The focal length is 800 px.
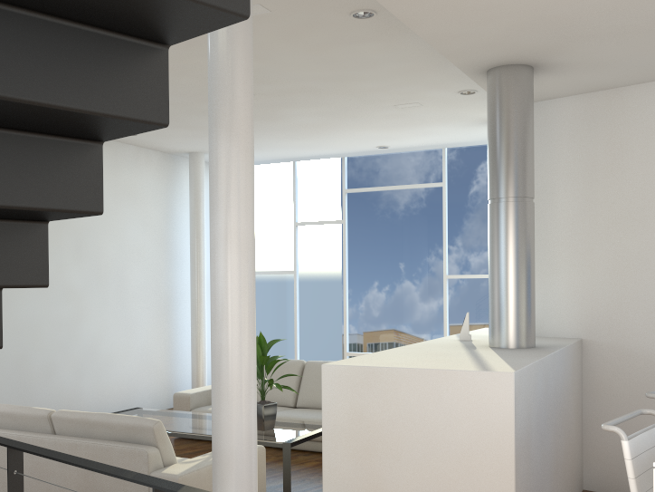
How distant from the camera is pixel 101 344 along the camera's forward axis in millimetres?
6583

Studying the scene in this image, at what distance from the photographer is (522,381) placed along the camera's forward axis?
9.82ft

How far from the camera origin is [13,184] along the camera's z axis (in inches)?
65.1

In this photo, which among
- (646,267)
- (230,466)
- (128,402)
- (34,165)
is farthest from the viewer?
(128,402)

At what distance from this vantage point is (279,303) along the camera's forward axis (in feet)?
27.1

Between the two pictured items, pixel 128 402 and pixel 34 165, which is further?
pixel 128 402

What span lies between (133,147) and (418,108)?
8.77 feet

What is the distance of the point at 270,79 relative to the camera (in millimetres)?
4917

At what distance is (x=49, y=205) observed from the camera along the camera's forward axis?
1.72 m

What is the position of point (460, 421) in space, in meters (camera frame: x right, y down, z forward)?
(0.48, 0.64, 2.93)

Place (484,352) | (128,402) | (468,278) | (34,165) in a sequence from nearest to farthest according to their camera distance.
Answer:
(34,165) → (484,352) → (128,402) → (468,278)

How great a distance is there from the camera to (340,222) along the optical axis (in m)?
7.98

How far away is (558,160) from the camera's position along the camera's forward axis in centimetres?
468

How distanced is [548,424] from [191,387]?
487 centimetres

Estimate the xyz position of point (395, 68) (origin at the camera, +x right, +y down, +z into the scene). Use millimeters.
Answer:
(391, -1023, 4746)

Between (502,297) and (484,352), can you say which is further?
(502,297)

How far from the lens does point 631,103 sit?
4431 mm

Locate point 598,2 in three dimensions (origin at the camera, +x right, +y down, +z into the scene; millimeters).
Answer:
(1004, -902, 3115)

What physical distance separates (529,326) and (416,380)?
111 centimetres

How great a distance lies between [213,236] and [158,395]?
504 centimetres

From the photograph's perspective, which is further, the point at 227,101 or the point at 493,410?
the point at 493,410

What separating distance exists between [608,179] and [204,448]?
3189 millimetres

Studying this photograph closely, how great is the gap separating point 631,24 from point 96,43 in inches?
100.0
